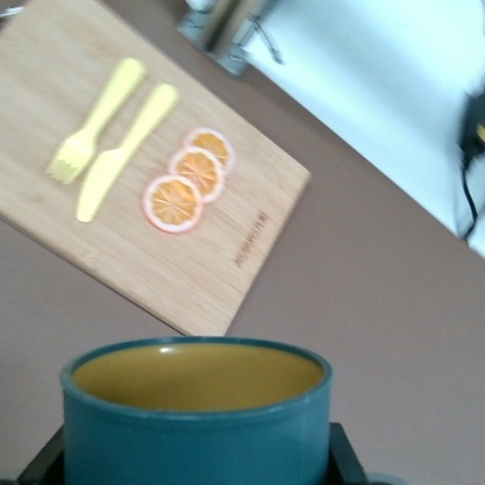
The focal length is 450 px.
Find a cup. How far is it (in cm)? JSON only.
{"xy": [197, 442], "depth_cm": 9.6}
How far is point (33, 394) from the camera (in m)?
0.371
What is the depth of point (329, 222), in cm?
53.4
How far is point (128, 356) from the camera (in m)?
0.151
